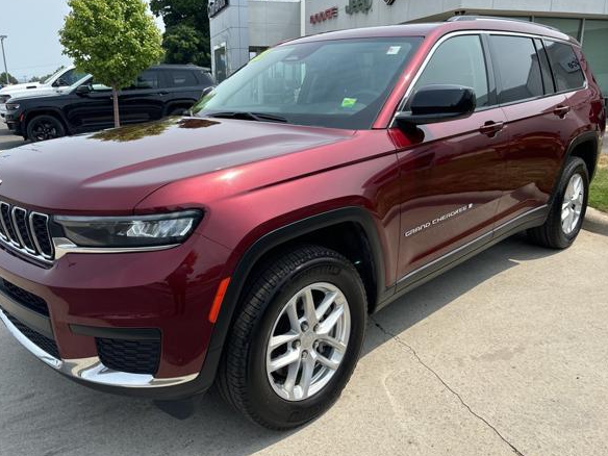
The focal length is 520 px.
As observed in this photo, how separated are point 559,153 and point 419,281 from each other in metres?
1.98

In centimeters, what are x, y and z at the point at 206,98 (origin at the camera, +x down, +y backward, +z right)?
(-94, -371, -71)

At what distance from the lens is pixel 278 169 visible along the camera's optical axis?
2135 millimetres

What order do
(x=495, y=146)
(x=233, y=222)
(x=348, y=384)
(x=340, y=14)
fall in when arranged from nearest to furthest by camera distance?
1. (x=233, y=222)
2. (x=348, y=384)
3. (x=495, y=146)
4. (x=340, y=14)

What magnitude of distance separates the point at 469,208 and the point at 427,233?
0.47m

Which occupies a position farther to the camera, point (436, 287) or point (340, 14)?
point (340, 14)

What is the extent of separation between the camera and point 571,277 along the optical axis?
163 inches

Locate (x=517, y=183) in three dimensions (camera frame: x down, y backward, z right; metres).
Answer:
(-0.31, -3.67, 1.51)

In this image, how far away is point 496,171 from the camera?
3374mm

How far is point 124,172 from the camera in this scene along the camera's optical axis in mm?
2033

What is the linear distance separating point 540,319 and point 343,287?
69.9 inches

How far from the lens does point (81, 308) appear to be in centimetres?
186

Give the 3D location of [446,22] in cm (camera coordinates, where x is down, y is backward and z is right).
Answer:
(-133, -332, 91)

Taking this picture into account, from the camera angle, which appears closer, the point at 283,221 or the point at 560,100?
the point at 283,221

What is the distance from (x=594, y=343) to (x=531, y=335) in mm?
359

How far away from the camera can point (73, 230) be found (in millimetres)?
1883

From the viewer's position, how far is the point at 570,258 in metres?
4.53

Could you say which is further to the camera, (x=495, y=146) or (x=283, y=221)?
(x=495, y=146)

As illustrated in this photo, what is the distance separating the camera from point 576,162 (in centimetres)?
445

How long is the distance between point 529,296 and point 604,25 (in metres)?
16.4

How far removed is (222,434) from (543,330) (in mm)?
2139

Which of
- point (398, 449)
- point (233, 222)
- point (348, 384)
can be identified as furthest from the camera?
point (348, 384)

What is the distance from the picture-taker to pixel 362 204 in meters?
2.41
